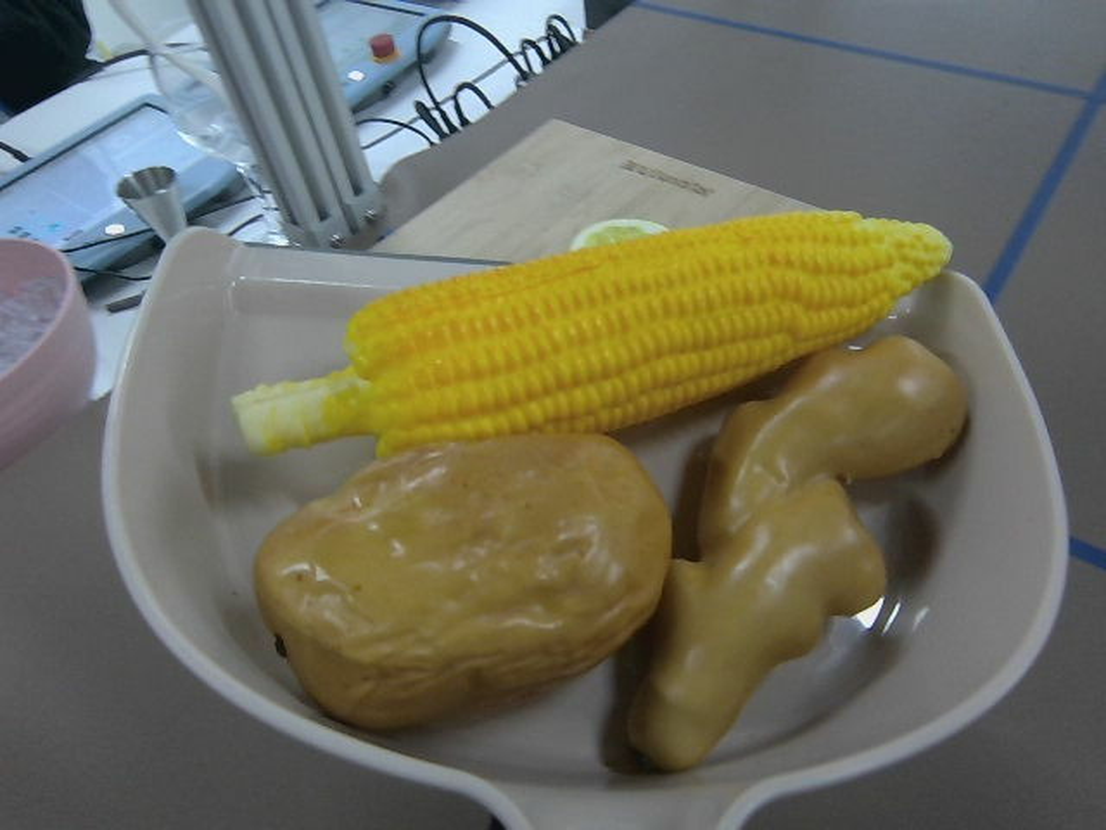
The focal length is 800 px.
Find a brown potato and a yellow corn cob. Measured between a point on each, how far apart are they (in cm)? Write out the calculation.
Brown potato: pixel (467, 574), depth ≈ 15.3 cm
Yellow corn cob: pixel (605, 338), depth ≈ 19.1 cm
Offset across the image ≈ 5.7 cm
Depth offset = 19.1 - 15.3 = 3.8 cm
Total distance = sqrt(offset across the image^2 + depth offset^2) = sqrt(5.7^2 + 3.8^2) = 6.9 cm
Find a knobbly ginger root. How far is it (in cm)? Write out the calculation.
Pixel: (788, 557)
Opposite edges: (701, 512), (876, 597)
Size in the image = sqrt((876 - 701)^2 + (597 - 512)^2) = 195 px
Actual size ≈ 4.5 cm
Depth = focal length * actual size / size in the image = 800 * 4.5 / 195 = 18.5 cm
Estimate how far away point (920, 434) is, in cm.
20.6
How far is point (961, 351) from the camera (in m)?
0.225
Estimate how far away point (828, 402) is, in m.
0.204
